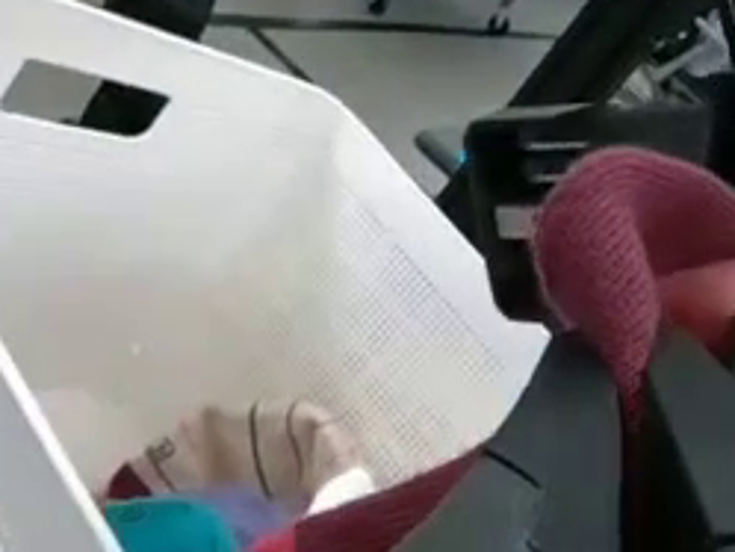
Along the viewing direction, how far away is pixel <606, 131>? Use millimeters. about 221 millimeters
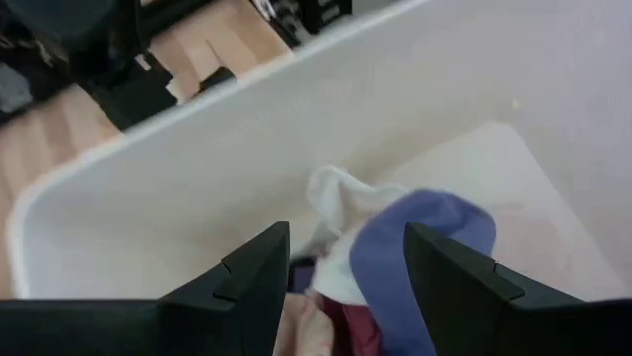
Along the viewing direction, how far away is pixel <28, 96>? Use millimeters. about 537 millimeters
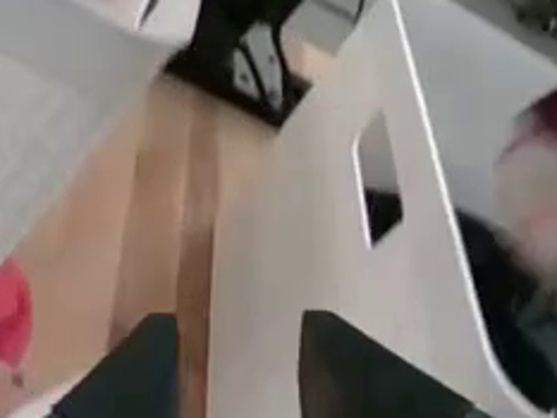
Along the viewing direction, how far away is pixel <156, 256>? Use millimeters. about 525 millimeters
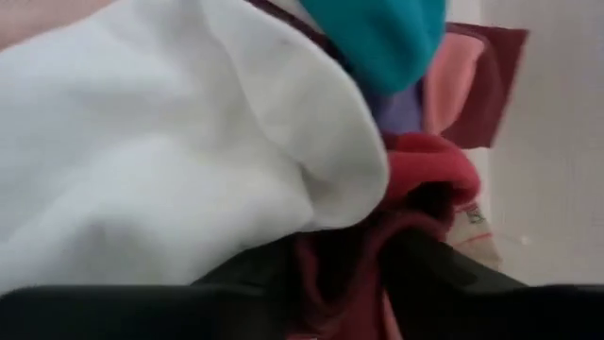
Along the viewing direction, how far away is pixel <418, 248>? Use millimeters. about 74 millimeters
